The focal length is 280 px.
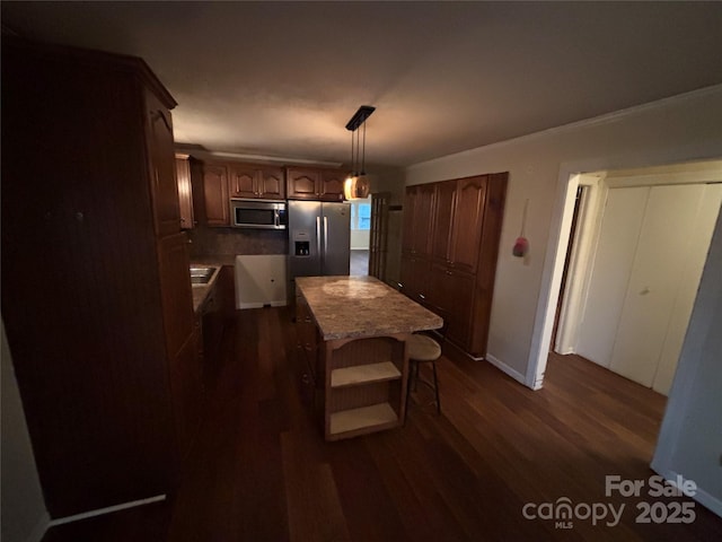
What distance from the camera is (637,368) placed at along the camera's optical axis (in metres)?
2.78

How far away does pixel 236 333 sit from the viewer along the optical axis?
3.66 metres

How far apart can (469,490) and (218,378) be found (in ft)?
7.41

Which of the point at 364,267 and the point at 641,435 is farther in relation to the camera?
the point at 364,267

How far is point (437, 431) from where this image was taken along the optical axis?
2096 millimetres

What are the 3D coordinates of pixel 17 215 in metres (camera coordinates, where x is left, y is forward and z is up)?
(1.38, 1.12, 0.22)

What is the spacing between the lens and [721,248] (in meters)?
1.48

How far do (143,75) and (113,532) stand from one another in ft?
7.08

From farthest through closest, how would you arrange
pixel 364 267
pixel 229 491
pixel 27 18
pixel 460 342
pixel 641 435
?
pixel 364 267 > pixel 460 342 > pixel 641 435 > pixel 229 491 > pixel 27 18

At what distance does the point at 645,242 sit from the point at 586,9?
2.70 m

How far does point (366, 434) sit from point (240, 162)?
149 inches

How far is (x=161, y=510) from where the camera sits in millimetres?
1479

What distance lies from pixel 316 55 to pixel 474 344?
9.80 feet

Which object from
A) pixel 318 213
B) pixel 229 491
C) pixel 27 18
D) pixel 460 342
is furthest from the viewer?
pixel 318 213

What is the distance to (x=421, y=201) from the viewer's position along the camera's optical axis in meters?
3.82

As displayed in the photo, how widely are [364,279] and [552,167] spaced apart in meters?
2.00

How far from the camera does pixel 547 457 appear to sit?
1.91 m

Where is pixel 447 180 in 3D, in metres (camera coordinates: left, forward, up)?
(-1.09, 3.52, 1.15)

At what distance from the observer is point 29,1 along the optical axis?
1.01 meters

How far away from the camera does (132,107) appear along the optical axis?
1179 mm

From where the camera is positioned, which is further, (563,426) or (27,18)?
(563,426)

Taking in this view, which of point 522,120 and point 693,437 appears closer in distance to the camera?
point 693,437

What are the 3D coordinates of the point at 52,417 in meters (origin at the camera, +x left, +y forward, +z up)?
(1.44, 1.29, -0.68)
